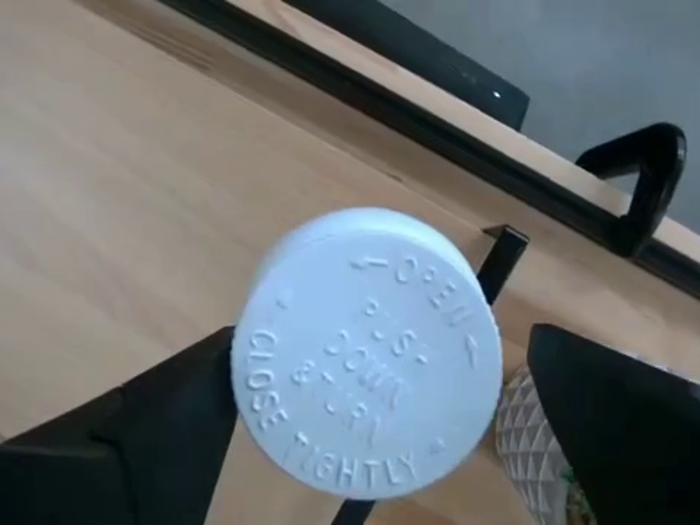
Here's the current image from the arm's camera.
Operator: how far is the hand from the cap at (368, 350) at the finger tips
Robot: 18 mm
